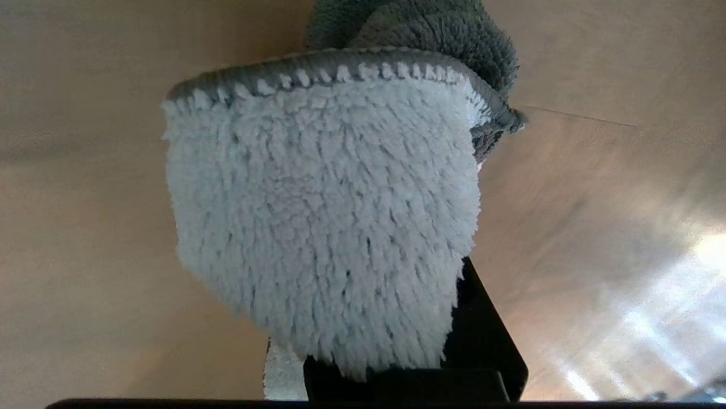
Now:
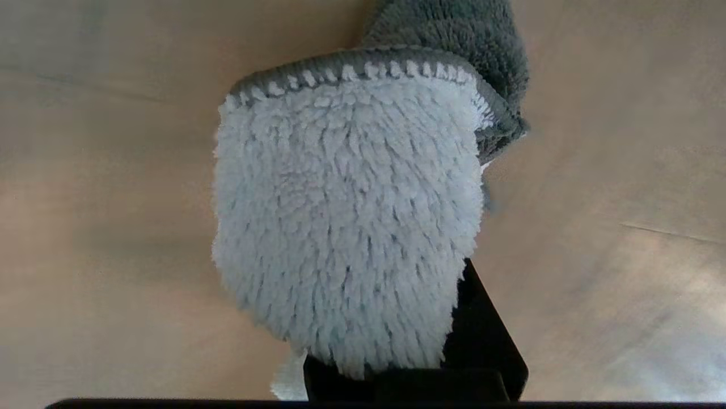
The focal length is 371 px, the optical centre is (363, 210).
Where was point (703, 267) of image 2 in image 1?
[606, 155]
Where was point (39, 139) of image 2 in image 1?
out of view
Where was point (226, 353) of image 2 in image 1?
[107, 257]
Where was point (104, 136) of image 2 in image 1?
out of view
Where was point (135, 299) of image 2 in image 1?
out of view
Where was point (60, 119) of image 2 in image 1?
out of view
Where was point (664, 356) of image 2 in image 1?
[583, 251]
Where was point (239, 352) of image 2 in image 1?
[122, 256]
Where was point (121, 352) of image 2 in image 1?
out of view
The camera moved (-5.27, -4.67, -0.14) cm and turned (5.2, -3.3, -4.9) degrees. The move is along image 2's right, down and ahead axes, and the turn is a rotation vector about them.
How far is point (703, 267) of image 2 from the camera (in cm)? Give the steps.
Match in image 1: (606, 155)
Lens distortion: small
Corrected for the turn = (606, 155) rotated by (-5.2, 3.3, 4.9) degrees = (638, 210)
Shift in x = 638 − 703 = -65 px
Pixels from centre = 638 − 363 = 275 px
Depth = (focal length × move right − pixels from centre × move ahead) ÷ shift = (371 × (-5.27) − 275 × (-0.14)) ÷ (-65) = (-1955.17 − (-38.5)) ÷ (-65) = -1916.67 ÷ (-65) = 29.5 cm
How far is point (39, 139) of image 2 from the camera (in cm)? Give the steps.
Match in image 1: out of view, so can't triangulate
Depth by eye ≈ 12.6 cm
